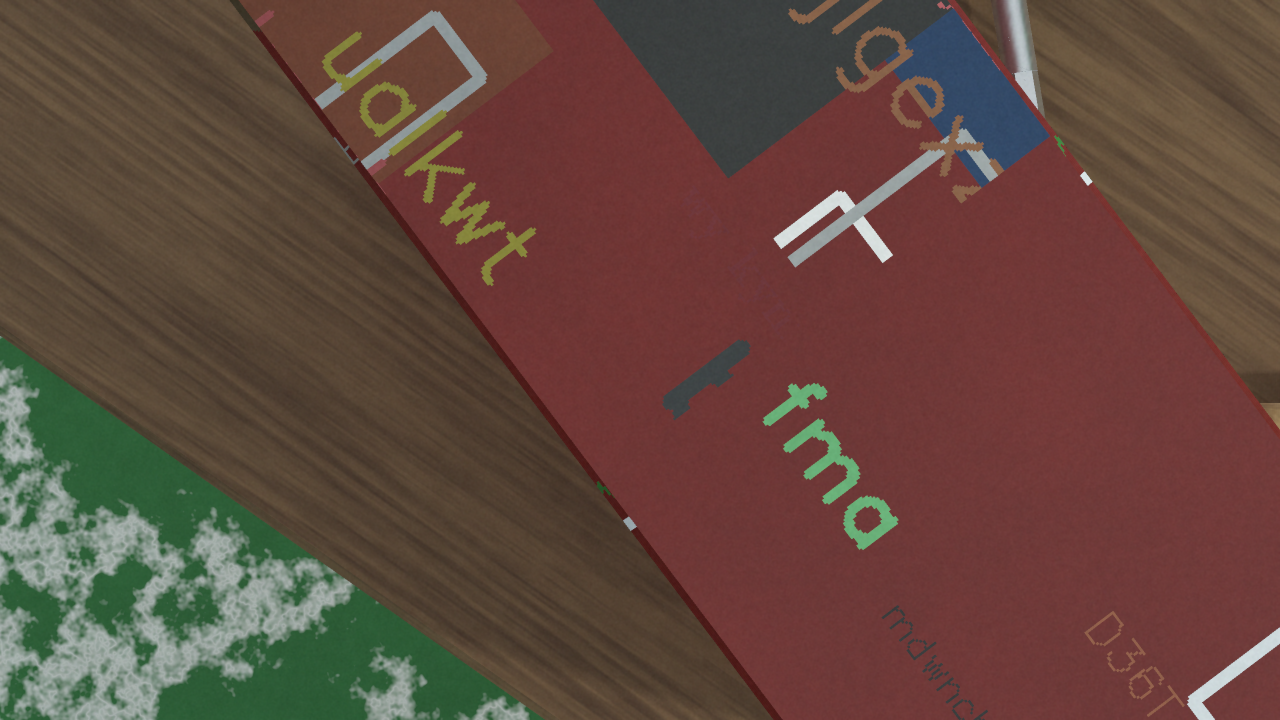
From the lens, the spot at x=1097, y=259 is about 221mm away.
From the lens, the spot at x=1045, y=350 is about 221mm away.
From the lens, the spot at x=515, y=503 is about 425mm away.
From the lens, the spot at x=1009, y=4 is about 411mm away.
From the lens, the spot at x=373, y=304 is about 425mm away.
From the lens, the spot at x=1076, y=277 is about 221mm away.
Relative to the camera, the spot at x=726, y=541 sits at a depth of 221mm.
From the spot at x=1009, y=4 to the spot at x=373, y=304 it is 136mm.
